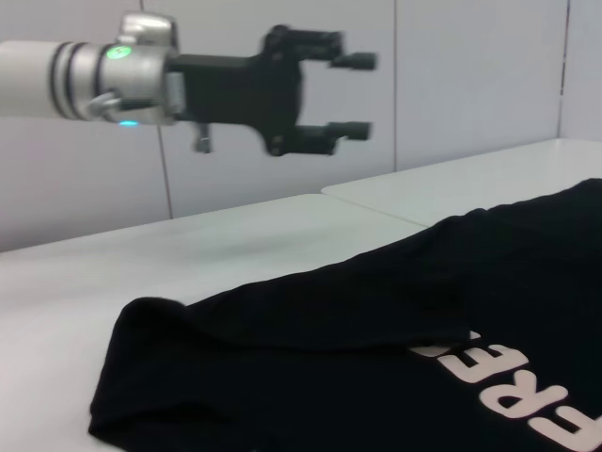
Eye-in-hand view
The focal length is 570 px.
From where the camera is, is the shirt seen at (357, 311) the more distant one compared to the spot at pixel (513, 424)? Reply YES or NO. YES
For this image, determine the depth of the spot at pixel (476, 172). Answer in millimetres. 945 mm
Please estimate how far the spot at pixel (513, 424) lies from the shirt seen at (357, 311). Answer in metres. 0.161 m
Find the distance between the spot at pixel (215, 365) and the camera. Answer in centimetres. 38.8 cm
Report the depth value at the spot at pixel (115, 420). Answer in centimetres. 34.0 cm
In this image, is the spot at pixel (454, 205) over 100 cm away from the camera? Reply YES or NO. NO
